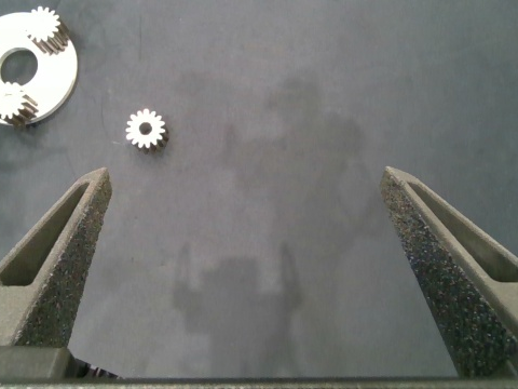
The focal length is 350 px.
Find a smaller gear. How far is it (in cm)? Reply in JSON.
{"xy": [15, 109], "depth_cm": 38.5}
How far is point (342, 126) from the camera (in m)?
0.389
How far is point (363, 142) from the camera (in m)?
0.385
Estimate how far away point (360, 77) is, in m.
0.396
